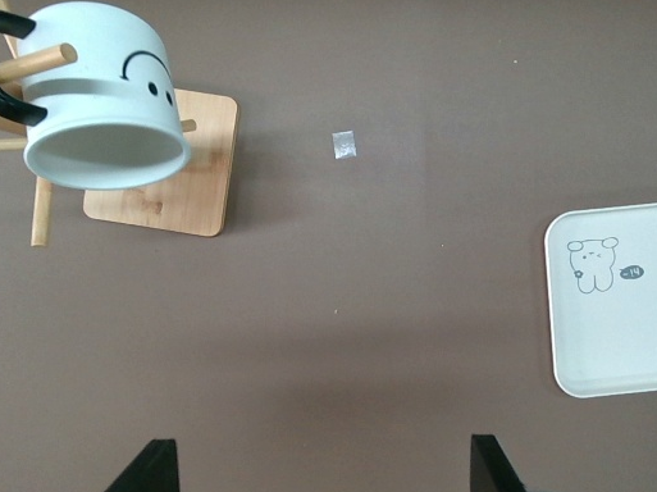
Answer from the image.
the small scrap @ (345, 145) distance to camera:
0.57 metres.
the surface at (201, 420) depth (from camera):
0.59 metres.
the surface at (1, 246) depth value:
0.60 metres.
